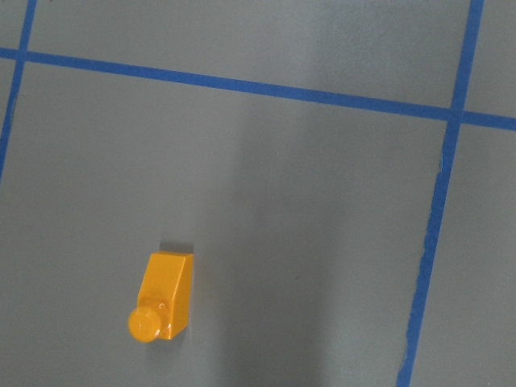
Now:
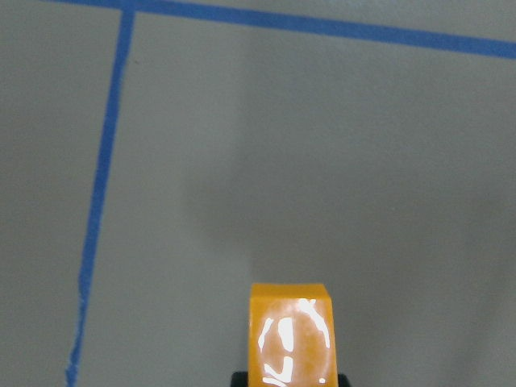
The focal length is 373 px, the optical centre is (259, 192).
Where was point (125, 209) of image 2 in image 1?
[10, 195]
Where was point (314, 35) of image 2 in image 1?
[134, 76]
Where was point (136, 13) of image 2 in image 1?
[23, 60]
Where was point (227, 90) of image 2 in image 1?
[78, 114]
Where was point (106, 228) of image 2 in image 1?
out of view
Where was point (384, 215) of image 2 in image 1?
[176, 201]
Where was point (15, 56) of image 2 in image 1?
out of view
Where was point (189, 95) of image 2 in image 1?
[54, 117]
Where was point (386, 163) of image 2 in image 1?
[178, 165]
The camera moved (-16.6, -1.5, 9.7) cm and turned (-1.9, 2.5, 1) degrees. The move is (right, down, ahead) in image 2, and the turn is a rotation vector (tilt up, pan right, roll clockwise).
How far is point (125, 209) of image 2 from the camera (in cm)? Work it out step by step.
In image 1: (10, 195)
Lens distortion: small
With the camera's turn undone = (10, 195) rotated by (1.9, -2.5, -1) degrees = (-14, 187)
Disparity in x = -14 − 125 = -139 px
Pixels from centre = -14 − 259 = -273 px
Depth = (focal length × move right − pixels from centre × move ahead) / disparity = (373 × (-16.6) − (-273) × 9.7) / (-139) = (-6191.8 − (-2648.1)) / (-139) = -3543.7 / (-139) = 25.5 cm
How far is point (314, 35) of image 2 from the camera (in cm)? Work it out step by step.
In image 1: (134, 76)
Lens distortion: small
With the camera's turn undone = (134, 76) rotated by (1.9, -2.5, -1) degrees = (112, 63)
Disparity in x = 112 − 314 = -202 px
Pixels from centre = 112 − 259 = -147 px
Depth = (focal length × move right − pixels from centre × move ahead) / disparity = (373 × (-16.6) − (-147) × 9.7) / (-202) = (-6191.8 − (-1425.9)) / (-202) = -4765.9 / (-202) = 23.6 cm
